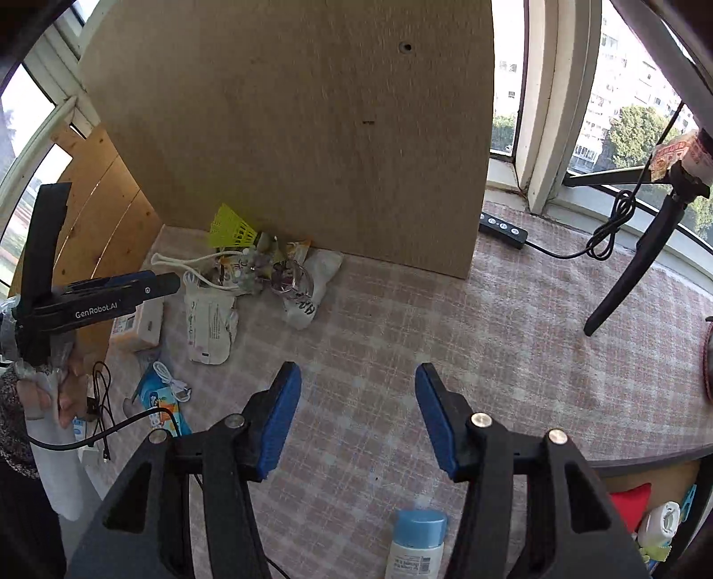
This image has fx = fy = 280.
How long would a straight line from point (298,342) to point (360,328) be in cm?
6.3
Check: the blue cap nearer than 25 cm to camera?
Yes
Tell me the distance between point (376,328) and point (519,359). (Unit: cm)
13.2
